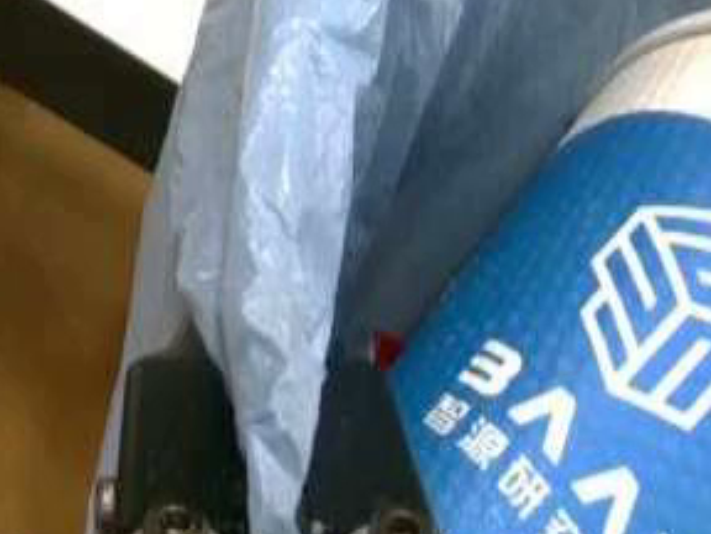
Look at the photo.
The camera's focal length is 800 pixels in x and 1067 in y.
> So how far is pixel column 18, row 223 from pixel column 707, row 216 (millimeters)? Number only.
1221
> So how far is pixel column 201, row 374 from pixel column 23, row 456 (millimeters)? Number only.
1009
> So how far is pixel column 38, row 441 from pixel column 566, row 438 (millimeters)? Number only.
1036
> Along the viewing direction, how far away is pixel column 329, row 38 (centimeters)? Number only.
11.1
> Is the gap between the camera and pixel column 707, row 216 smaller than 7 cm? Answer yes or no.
No.
